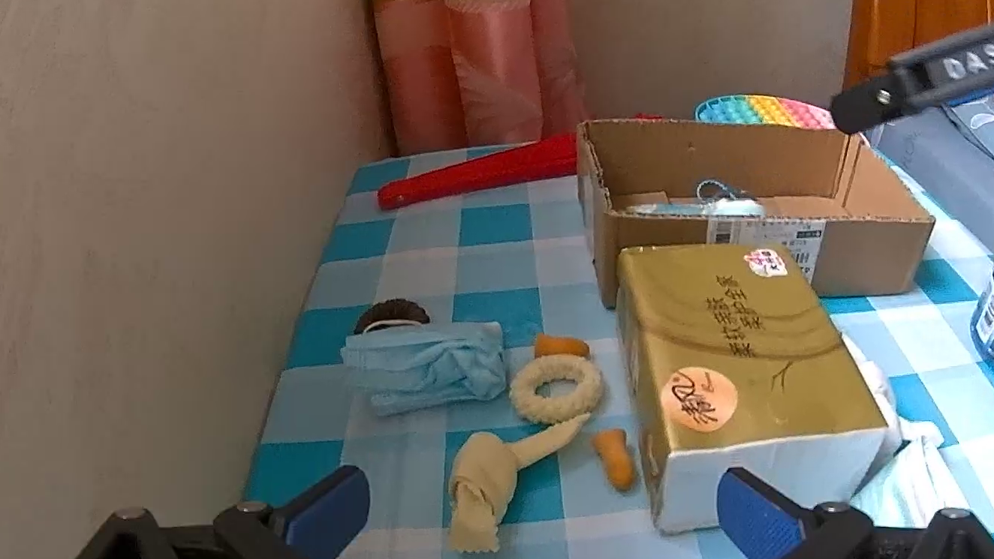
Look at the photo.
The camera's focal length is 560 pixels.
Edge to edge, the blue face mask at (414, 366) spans 4.3 cm.
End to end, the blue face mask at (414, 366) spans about 8.0 cm.
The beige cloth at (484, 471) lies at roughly 23.5 cm from the camera.
